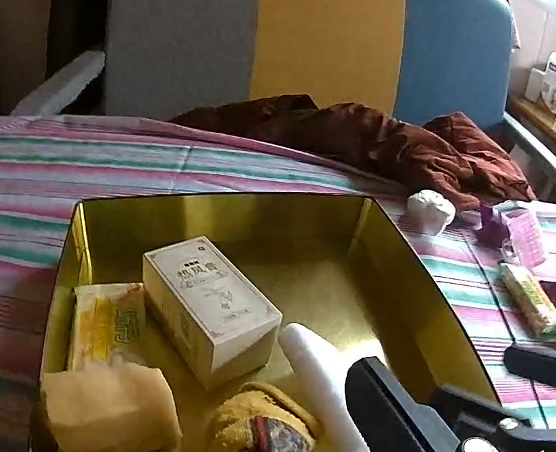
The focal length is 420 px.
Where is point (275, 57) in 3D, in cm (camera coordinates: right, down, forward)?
(1.1, -41.0, 97.8)

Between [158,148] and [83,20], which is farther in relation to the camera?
[83,20]

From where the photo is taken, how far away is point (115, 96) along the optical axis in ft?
3.244

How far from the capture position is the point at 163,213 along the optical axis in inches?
13.95

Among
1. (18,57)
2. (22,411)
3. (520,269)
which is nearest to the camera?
(22,411)

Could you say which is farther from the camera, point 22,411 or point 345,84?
point 345,84

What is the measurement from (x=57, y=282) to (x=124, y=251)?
4.32 inches

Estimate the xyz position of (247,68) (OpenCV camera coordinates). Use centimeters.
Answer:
(-6.0, -38.4, 98.4)

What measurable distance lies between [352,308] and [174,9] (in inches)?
34.43

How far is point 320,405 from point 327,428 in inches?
0.53

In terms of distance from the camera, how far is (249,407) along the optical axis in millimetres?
213

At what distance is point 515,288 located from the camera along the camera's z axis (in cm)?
40.8

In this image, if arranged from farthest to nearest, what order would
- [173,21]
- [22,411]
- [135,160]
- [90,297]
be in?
1. [173,21]
2. [135,160]
3. [90,297]
4. [22,411]

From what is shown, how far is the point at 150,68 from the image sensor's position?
38.00 inches

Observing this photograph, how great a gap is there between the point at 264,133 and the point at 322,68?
444 mm

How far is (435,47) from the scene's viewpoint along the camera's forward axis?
100.1cm

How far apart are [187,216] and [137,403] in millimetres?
203

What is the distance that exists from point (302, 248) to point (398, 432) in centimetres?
32.1

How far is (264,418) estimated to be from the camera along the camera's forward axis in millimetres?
198

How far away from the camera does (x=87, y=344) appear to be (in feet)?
0.804

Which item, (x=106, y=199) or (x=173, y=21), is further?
(x=173, y=21)

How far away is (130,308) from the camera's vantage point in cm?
27.7

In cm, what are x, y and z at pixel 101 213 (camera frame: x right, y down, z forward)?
(-14.9, -1.1, 33.5)
